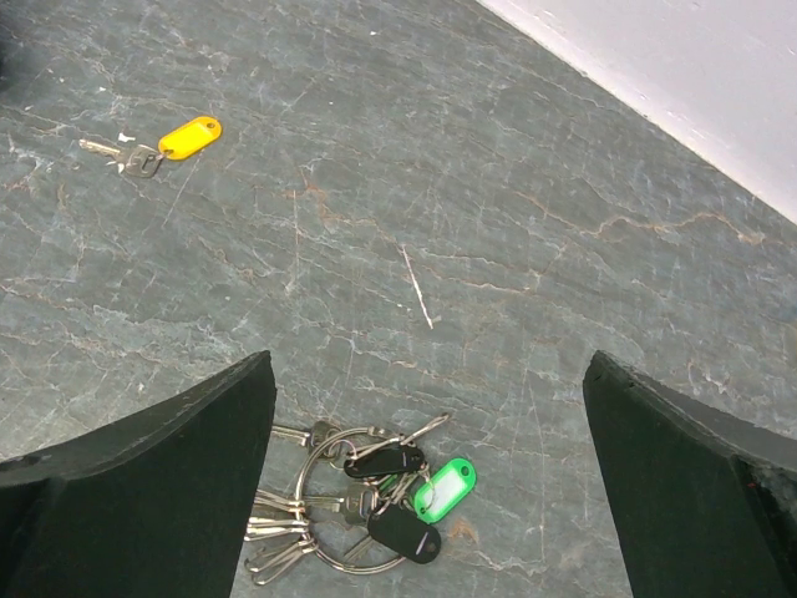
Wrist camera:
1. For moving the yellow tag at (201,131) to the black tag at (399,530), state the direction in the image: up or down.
down
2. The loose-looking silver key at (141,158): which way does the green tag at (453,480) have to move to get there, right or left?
left
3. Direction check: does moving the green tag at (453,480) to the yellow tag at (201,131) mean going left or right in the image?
left
